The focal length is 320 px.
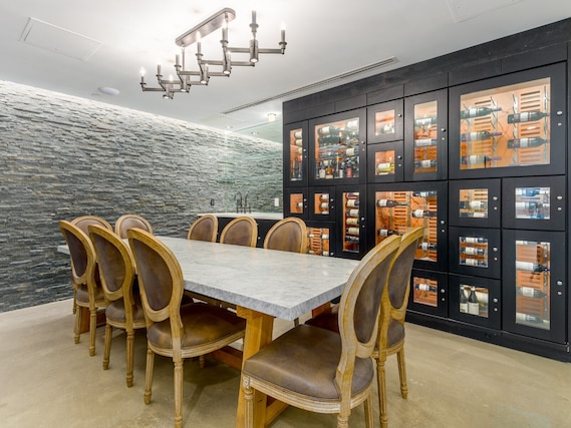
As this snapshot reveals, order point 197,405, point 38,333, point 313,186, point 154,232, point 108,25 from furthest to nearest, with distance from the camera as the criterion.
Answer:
point 154,232, point 313,186, point 38,333, point 108,25, point 197,405

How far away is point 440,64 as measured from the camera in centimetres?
280

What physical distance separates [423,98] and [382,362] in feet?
7.74

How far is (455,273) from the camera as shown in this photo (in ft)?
9.04

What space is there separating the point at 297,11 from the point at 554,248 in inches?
96.2

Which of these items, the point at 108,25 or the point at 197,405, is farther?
the point at 108,25

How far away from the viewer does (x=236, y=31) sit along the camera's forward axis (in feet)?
7.62

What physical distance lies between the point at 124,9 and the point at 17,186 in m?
2.49

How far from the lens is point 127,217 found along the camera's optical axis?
3.30 meters

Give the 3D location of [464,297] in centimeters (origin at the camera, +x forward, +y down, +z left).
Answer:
(273, 71, -152)

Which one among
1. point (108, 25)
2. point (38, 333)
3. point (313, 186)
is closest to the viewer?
point (108, 25)

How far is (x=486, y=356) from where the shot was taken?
2.39 metres

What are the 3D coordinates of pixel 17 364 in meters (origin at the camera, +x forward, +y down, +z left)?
(2.22, 1.07, 1.90)

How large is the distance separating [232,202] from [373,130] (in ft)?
10.1

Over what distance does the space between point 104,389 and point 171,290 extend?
3.23 feet

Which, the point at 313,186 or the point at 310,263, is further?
the point at 313,186

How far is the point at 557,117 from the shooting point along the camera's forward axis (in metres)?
2.26

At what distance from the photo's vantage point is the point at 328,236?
142 inches

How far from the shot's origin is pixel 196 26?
2.01 metres

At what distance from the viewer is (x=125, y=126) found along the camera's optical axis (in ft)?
13.8

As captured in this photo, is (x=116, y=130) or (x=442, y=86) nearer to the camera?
(x=442, y=86)

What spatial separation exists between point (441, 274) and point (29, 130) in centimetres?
446

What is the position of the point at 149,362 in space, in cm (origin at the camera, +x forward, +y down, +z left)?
(171, 81, 74)
